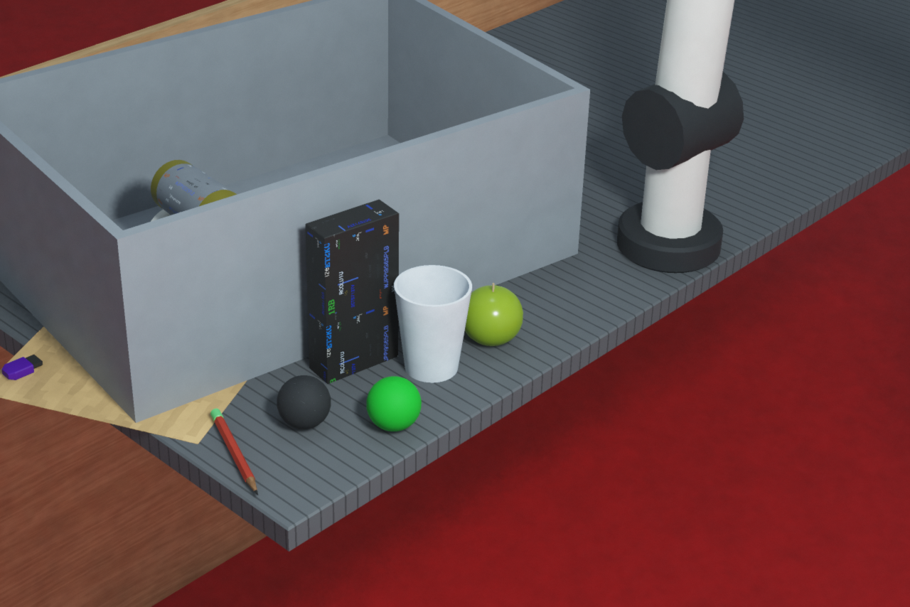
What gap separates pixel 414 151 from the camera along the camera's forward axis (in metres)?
1.755

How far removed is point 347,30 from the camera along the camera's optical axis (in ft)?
6.966

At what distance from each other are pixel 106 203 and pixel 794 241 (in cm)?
220.0

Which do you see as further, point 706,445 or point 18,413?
point 706,445

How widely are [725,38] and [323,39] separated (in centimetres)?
54.6

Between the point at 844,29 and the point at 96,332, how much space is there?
142.4cm

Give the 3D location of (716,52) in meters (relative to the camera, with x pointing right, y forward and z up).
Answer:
(0.294, 1.838, 0.282)

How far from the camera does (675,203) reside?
1.940 meters

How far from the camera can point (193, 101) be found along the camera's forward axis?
6.647 feet

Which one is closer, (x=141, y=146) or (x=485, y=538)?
(x=141, y=146)

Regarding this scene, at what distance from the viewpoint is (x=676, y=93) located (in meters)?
1.866

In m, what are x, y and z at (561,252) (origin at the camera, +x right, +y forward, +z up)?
(0.129, 1.978, 0.062)

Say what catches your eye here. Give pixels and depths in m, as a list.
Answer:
- cup (432,324): 1.711 m
- ball (303,401): 1.653 m

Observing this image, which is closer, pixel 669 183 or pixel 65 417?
pixel 669 183

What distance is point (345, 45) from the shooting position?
2133mm

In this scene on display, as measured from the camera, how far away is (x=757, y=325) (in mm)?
3533

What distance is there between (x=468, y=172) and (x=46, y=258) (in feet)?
1.538

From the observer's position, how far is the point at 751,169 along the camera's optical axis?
219.6 centimetres
